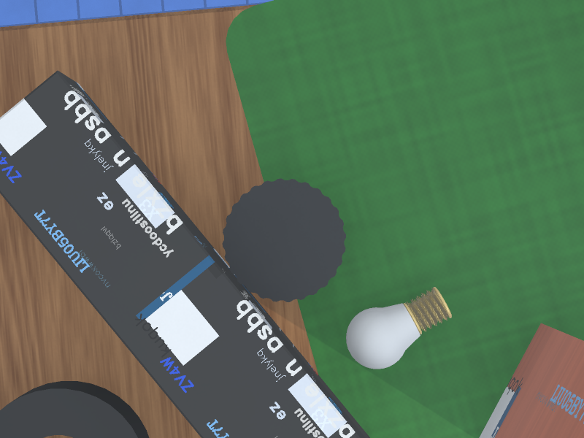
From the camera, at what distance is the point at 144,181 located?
1.212 feet

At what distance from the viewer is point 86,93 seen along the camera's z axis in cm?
40.7

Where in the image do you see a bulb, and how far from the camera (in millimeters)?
(393,329), 387 millimeters

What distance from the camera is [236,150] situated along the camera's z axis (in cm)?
40.8

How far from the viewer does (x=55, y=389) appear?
1.277ft

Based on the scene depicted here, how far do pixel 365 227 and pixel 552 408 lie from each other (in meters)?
0.105

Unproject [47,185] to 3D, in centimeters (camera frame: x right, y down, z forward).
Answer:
(-8.7, -1.2, 36.9)

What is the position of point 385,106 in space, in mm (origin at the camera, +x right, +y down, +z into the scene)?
(37, -44, 408)

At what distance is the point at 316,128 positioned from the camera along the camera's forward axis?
0.408 meters

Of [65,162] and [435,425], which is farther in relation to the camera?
[435,425]

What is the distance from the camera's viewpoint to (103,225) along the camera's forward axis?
369 millimetres

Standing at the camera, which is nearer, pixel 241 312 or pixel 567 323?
pixel 241 312

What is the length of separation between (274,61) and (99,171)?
0.280ft

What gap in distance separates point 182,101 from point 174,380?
11.0cm

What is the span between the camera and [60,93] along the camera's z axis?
369mm

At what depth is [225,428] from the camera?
36.9cm

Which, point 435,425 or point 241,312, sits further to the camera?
point 435,425

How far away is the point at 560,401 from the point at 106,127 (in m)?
0.184
